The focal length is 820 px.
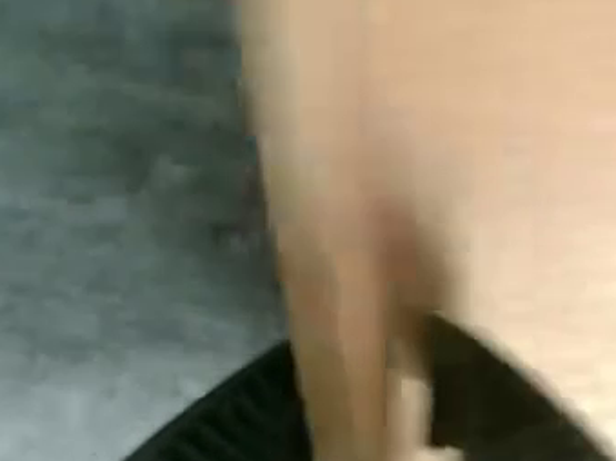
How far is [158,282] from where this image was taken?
0.11 metres

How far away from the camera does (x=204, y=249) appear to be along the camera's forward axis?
4.27 inches

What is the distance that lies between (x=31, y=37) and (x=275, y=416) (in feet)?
0.18

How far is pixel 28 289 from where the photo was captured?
11.2 centimetres

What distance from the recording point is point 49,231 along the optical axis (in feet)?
0.36

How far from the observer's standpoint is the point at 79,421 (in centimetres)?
11.6

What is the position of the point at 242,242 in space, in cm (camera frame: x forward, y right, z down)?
(10.8, -0.8, 0.1)

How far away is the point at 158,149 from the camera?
0.11m

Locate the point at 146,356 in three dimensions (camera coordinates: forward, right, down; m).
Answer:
(0.113, -0.021, 0.017)

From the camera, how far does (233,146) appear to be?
0.10 meters

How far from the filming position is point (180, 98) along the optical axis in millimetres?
104

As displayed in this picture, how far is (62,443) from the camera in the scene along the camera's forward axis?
0.384ft

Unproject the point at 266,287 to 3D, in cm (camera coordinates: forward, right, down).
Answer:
(10.9, -0.5, 0.7)

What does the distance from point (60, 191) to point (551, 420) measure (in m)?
0.07
